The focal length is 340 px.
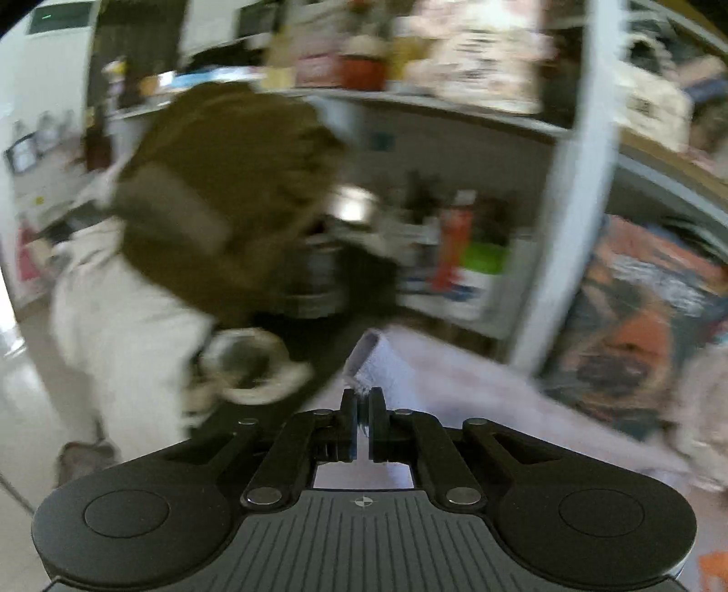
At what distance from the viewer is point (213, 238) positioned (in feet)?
0.986

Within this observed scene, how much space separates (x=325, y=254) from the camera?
0.347 m

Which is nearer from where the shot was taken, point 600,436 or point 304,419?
point 304,419

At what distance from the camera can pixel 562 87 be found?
10.45 inches

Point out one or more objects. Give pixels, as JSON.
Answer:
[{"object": "lavender sleeve cuff", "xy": [368, 359]}]

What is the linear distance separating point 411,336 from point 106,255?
392mm

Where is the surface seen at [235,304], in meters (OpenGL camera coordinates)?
(-0.126, 0.009, -0.314)

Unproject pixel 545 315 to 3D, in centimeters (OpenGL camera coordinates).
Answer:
(21.3, -0.2, -36.3)

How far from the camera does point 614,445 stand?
0.293 metres

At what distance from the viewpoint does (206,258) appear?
0.299 meters

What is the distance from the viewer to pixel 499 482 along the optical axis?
0.213 ft

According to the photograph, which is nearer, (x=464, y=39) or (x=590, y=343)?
(x=464, y=39)

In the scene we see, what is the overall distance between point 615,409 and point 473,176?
44.9 centimetres

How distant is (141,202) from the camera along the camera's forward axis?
0.235 meters

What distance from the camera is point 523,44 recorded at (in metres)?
0.256

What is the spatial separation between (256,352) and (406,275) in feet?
0.974

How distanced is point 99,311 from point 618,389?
0.584 m
